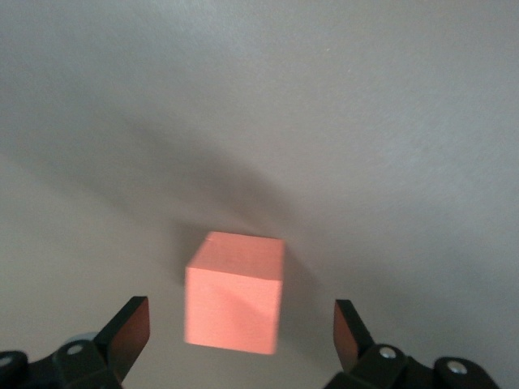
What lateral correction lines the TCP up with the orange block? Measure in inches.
left: 0.2
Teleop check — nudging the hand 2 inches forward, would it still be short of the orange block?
no
